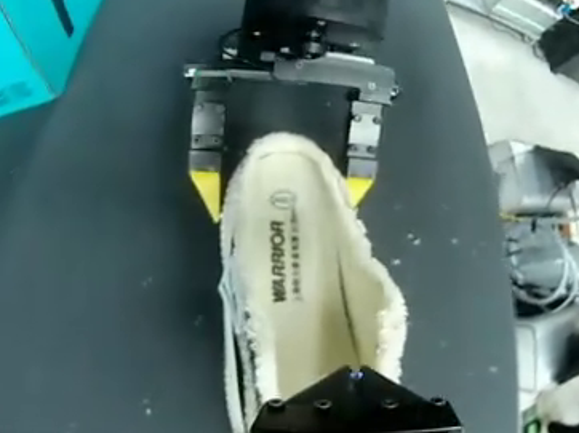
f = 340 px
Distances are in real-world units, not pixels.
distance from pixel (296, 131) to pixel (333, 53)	3 inches.
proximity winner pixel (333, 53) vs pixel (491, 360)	Pixel (333, 53).
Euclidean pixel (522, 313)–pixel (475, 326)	31 inches.
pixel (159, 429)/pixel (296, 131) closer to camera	Pixel (159, 429).
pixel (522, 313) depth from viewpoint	32 inches.
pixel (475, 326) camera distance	10 inches.
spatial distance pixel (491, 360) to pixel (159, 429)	11 inches.
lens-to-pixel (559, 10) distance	50 inches.
